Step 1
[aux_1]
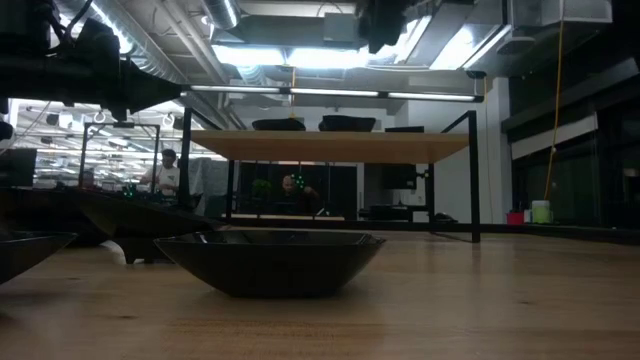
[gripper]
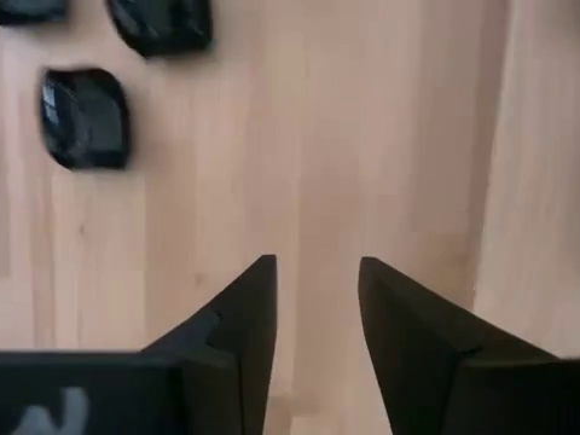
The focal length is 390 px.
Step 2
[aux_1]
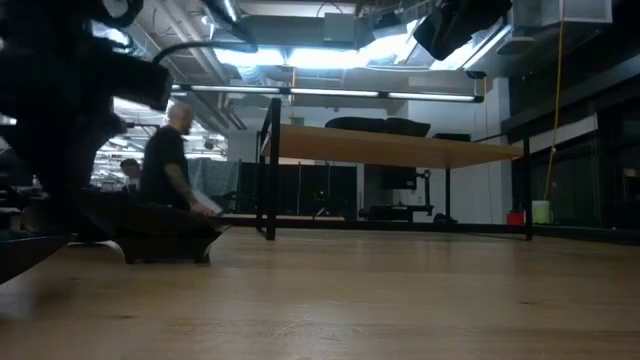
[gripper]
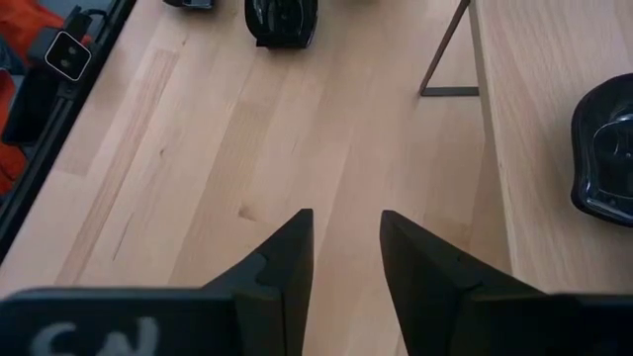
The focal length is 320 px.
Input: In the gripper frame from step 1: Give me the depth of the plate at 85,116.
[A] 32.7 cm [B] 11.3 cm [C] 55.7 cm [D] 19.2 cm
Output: [A]
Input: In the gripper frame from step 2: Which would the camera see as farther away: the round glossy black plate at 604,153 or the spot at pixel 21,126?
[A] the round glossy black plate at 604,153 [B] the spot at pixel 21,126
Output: [B]
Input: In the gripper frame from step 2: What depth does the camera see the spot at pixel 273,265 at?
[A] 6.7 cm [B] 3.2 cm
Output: [A]
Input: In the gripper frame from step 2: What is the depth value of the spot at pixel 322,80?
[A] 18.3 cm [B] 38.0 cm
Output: [B]
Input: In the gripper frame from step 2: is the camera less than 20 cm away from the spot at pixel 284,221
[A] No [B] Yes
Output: [A]
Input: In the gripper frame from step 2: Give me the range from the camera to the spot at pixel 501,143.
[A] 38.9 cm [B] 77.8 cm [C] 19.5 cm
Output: [C]
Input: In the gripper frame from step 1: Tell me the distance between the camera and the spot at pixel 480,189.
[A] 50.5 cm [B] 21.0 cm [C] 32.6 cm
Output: [C]
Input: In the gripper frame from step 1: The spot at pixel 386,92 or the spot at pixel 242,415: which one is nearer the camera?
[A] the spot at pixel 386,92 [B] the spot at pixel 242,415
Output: [B]
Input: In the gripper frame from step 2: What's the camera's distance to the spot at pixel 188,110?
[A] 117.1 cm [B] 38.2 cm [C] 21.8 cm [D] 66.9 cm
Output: [B]
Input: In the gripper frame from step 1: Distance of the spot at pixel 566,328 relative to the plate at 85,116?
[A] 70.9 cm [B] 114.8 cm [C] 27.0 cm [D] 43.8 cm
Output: [D]
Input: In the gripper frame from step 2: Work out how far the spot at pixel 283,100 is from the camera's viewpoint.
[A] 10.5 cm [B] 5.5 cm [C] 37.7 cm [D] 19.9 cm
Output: [C]
